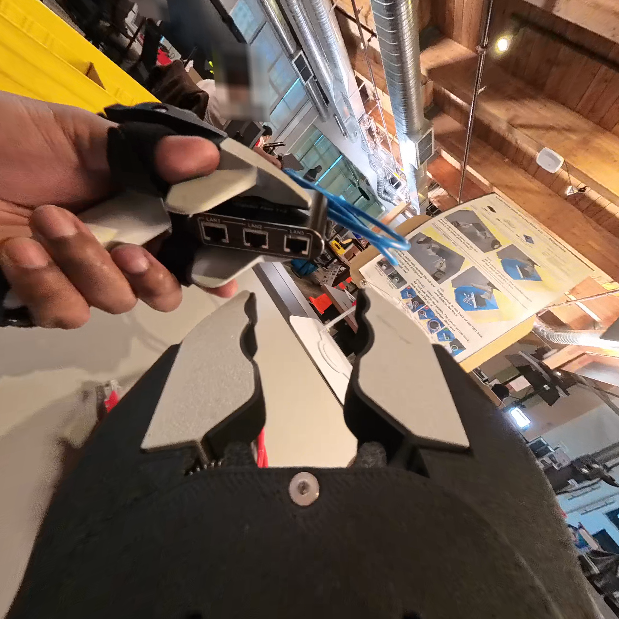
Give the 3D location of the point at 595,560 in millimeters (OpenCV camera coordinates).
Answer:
(2398, 2106, 2179)

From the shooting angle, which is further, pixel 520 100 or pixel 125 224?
pixel 520 100

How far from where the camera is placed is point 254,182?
139mm

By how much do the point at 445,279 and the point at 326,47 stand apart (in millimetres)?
6133

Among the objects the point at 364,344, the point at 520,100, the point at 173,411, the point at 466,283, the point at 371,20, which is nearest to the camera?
the point at 173,411

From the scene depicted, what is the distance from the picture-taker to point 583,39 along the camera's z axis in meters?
2.140

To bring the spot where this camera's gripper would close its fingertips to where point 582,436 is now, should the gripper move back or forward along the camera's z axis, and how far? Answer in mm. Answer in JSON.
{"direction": "forward", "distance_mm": 4330}

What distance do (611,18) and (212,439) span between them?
3065 millimetres

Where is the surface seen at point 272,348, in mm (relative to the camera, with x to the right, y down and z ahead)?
(-60, 64, 422)

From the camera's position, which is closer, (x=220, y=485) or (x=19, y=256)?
(x=220, y=485)

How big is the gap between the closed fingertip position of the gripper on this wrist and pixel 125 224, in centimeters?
10.5

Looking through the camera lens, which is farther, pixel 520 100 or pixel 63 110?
pixel 520 100

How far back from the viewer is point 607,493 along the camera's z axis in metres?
4.567

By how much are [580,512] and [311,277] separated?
6209 mm

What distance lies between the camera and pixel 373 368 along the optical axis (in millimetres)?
82

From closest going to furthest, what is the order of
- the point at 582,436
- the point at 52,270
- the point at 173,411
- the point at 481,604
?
the point at 481,604 < the point at 173,411 < the point at 52,270 < the point at 582,436

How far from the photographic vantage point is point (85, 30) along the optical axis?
275.4 cm

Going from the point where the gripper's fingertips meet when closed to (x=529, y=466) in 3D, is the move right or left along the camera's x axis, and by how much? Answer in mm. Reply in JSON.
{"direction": "right", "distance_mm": 50}

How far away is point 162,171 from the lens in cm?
12.3

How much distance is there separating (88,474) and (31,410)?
0.165m

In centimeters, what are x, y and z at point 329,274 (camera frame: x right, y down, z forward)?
(36.4, -62.3, 462.3)

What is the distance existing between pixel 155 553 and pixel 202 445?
21 mm

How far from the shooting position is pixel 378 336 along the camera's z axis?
0.095 m

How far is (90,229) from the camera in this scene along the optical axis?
0.131 m

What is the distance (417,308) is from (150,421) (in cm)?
55.9

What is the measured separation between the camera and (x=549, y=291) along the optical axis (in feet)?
1.679

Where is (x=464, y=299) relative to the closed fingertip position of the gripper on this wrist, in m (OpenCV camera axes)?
(0.316, -0.011, 0.383)
